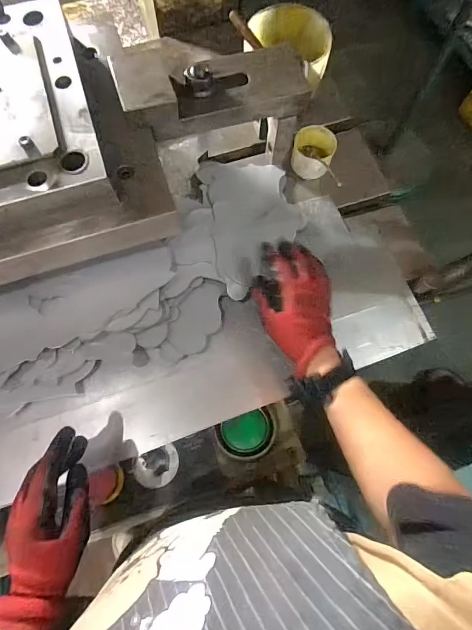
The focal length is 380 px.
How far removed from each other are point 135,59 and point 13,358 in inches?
16.06

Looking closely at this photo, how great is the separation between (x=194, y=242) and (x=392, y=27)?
5.596ft

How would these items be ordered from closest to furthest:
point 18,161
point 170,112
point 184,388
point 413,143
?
point 18,161 < point 170,112 < point 184,388 < point 413,143

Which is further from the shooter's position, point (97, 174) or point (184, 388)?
point (184, 388)

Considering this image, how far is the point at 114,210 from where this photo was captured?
43.3 cm

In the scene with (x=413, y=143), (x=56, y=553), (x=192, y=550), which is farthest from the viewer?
(x=413, y=143)

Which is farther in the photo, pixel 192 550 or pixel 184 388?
pixel 184 388

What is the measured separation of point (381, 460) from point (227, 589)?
22.3 centimetres

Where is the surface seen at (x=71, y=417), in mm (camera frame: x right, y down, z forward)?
(-218, 135, 507)

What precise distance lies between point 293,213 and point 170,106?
23.7cm

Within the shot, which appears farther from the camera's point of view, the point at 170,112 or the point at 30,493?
the point at 170,112

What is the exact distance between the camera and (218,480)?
0.564 m

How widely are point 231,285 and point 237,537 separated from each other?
336mm

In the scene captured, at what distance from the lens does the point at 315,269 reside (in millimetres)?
475

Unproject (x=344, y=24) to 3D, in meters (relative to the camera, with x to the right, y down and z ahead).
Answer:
(0.481, -1.291, 1.695)

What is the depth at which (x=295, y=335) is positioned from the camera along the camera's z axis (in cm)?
44.1

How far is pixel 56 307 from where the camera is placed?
512 mm

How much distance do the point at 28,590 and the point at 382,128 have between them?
6.718 feet

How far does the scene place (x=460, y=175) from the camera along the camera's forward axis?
1.773 metres

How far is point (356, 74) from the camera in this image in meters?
1.793

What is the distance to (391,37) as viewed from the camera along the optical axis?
163.1 centimetres

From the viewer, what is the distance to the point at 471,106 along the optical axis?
5.843 ft

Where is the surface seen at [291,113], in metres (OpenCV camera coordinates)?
(0.077, -0.282, 0.533)
